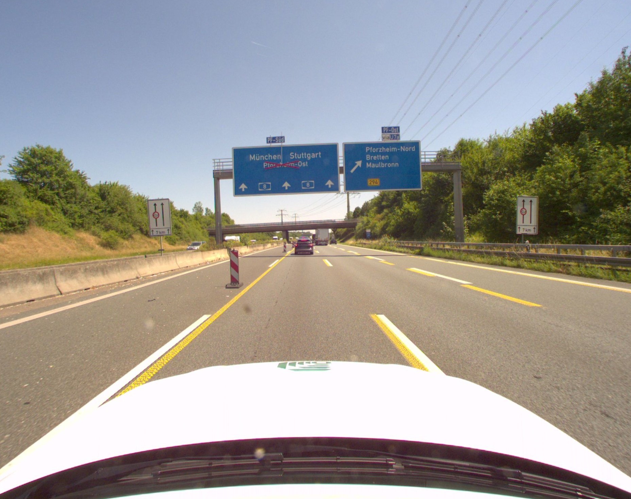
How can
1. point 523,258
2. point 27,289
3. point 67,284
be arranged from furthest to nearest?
1. point 523,258
2. point 67,284
3. point 27,289

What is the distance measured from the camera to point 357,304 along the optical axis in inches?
299

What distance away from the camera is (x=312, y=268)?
17263mm

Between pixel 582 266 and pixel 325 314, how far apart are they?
39.8 ft

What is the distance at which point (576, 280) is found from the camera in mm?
11974

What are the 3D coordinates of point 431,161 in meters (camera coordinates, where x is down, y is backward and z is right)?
(-7.91, -30.18, 10.37)

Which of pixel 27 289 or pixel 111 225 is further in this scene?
pixel 111 225

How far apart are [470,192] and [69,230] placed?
173 feet

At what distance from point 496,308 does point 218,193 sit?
1003 inches

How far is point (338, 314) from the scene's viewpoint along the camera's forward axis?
21.7 ft

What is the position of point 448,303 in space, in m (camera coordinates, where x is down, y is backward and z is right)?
(1.20, -7.72, 2.99)

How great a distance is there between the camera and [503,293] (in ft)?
29.8

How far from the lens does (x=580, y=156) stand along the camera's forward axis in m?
23.4

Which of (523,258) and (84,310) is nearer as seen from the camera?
(84,310)

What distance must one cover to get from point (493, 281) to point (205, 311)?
9.50 m

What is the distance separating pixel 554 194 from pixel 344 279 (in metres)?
16.2

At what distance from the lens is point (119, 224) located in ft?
188

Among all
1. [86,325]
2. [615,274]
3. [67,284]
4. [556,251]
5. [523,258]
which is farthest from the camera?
[523,258]

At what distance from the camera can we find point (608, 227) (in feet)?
56.8

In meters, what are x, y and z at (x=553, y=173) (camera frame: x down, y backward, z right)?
(-4.62, -20.81, 14.48)

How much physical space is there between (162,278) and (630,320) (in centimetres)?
1371

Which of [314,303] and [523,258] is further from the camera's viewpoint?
[523,258]

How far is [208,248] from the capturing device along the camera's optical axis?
27.0 m
